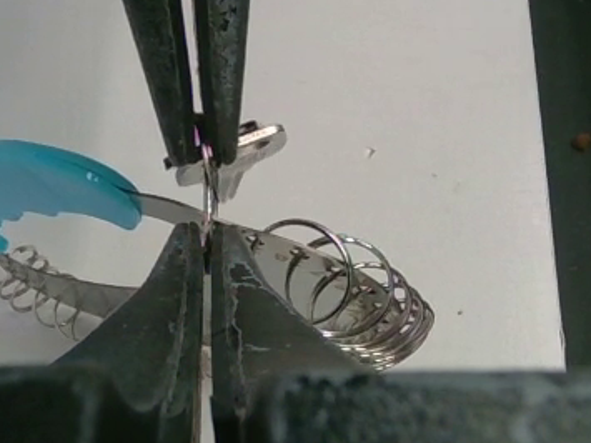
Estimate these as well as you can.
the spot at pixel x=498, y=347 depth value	10.9 inches.
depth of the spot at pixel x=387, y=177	12.0 inches.
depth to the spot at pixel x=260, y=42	13.0 inches.
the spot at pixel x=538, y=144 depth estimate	12.0 inches.
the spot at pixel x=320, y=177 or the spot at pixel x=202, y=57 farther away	The spot at pixel x=320, y=177.
